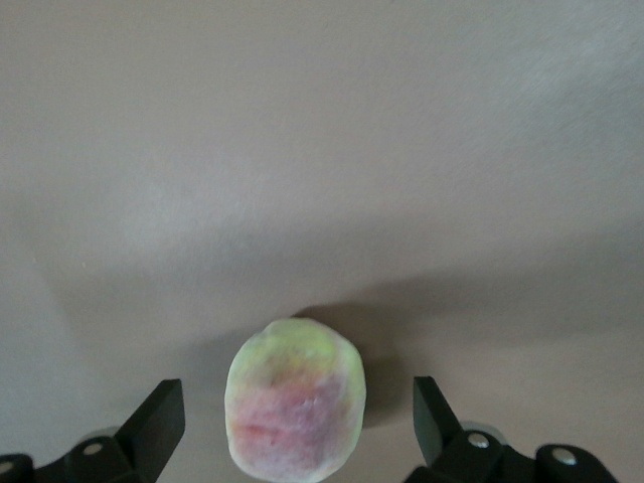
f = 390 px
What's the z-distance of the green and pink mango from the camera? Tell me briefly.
I'd estimate 175 millimeters.
